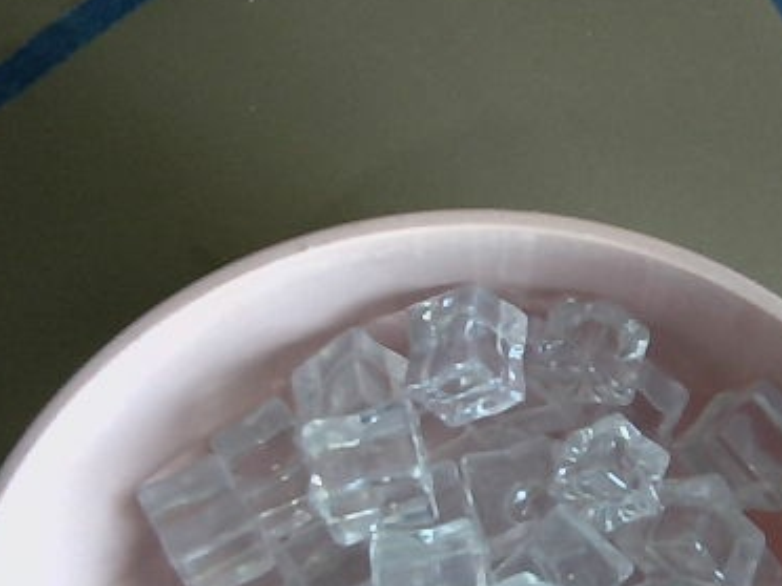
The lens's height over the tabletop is 10.7 inches.
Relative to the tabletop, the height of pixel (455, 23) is 0.0 inches.
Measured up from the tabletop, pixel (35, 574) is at 3.1 inches.
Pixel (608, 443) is 2.3 inches above the tabletop.
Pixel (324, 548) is 2.2 inches above the tabletop.
